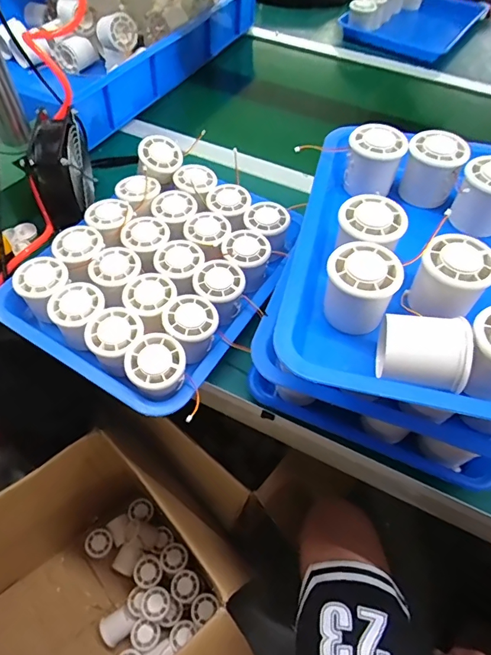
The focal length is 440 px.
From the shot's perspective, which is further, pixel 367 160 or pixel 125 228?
pixel 125 228

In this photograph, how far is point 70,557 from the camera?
1.00 metres

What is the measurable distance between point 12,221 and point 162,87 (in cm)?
38.6

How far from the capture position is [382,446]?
0.42m

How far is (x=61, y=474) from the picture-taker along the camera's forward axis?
3.182 feet

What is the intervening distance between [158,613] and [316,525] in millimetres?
420

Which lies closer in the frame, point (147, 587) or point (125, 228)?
point (125, 228)

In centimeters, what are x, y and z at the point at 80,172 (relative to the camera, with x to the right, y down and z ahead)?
(-21.4, -20.1, 57.1)

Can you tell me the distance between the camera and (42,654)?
883 millimetres

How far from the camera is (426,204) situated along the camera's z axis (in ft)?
1.52

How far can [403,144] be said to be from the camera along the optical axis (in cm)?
43.3

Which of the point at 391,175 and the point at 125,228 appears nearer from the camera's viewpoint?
the point at 391,175

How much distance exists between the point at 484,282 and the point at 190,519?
0.59m

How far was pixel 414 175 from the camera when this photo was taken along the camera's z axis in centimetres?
44.4

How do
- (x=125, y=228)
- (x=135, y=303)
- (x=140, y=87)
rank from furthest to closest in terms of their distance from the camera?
(x=140, y=87) > (x=125, y=228) > (x=135, y=303)

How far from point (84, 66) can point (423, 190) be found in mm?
696

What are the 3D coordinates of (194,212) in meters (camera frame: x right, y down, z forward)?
(-0.064, -0.143, 0.550)

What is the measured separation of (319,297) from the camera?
15.07 inches

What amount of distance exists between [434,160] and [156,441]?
66.0cm

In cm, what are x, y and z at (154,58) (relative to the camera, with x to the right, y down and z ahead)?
(-14.8, -43.9, 71.9)

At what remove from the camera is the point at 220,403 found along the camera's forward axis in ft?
1.65

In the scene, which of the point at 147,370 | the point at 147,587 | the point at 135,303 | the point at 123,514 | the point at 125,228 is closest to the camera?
the point at 147,370

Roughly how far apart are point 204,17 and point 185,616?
1.17 m
